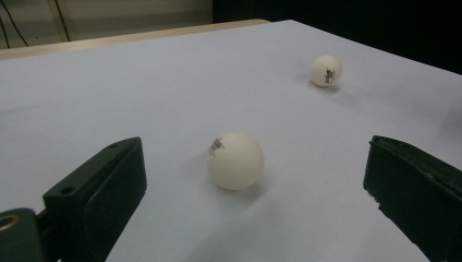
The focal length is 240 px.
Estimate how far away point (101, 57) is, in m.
0.321
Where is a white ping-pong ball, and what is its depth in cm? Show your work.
Position in the image: (236, 161)
Edges: (235, 132), (235, 189)
Span in the image = 189 - 132 = 57 px
Real span ≈ 3.7 cm
Distance from the camera = focal length × real span / span in the image = 240 × 3.7 / 57 = 15.6 cm
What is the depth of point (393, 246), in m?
0.150
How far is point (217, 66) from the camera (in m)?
0.337
